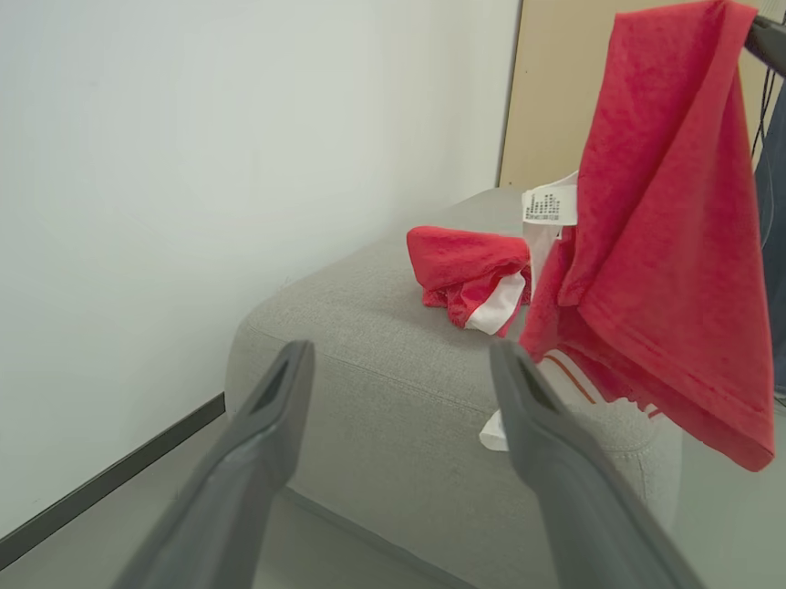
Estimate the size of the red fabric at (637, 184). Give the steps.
True size: about 25.2 cm
Endpoints: (630, 14), (648, 403)
Size in the image = sqrt((648 - 630)^2 + (403 - 14)^2) = 389 px
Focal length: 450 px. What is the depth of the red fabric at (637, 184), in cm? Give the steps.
Distance from the camera = focal length * true size / size in the image = 450 * 25.2 / 389 = 29.2 cm
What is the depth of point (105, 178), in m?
0.614
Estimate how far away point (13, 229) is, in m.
0.534
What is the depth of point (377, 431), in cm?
49.1
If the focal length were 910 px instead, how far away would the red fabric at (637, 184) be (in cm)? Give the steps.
Distance from the camera = focal length * true size / size in the image = 910 * 25.2 / 389 = 59.0 cm
